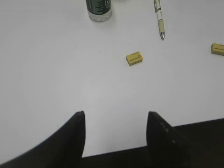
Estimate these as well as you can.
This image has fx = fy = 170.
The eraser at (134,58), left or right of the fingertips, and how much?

Right: 4.5 centimetres

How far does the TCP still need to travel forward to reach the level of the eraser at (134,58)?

26.1 centimetres

